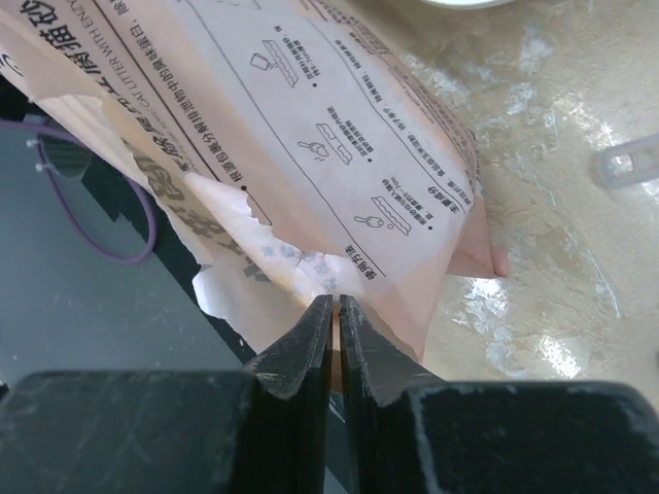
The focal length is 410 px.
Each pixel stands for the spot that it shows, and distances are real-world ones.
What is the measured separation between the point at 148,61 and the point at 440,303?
0.794 ft

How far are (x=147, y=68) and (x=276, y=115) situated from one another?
5.5 cm

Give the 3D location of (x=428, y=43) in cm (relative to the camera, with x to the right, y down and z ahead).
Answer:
(6.3, -14.5, 27.8)

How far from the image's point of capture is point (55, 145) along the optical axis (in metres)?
0.453

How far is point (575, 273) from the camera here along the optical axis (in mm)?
266

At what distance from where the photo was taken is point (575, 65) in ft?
0.805

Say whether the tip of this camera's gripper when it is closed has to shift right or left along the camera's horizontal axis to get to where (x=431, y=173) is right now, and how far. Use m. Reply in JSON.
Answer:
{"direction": "right", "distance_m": 0.046}

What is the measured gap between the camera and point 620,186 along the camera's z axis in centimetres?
24.7

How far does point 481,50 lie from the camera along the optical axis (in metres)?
0.266

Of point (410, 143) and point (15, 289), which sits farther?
point (15, 289)

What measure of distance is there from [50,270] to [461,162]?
52.1 cm

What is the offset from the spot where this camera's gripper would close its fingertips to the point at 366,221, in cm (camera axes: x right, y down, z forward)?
(1.4, -3.2, 3.0)

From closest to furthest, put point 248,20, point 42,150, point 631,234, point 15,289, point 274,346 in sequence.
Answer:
1. point 274,346
2. point 248,20
3. point 631,234
4. point 42,150
5. point 15,289

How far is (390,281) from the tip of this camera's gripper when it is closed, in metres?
0.034

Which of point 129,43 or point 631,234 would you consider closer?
point 129,43

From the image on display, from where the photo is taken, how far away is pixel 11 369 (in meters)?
0.588

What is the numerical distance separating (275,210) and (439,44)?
19.1 cm

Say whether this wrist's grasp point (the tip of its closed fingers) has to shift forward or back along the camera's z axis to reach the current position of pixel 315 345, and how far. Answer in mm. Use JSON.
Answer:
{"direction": "back", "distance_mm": 54}

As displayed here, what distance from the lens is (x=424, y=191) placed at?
18.9 centimetres

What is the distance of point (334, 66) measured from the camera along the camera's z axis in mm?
195

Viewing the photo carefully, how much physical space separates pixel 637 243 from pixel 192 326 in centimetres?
38.3

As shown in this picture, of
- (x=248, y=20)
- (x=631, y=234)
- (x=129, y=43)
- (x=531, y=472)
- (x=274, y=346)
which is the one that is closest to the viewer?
(x=531, y=472)

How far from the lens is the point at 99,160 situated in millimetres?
427

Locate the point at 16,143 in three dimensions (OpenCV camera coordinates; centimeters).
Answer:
(-38.8, -13.3, 48.4)

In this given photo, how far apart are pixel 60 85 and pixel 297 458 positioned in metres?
0.149

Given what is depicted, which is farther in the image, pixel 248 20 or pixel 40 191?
pixel 40 191

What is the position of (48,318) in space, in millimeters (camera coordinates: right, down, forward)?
(-378, 85, 523)
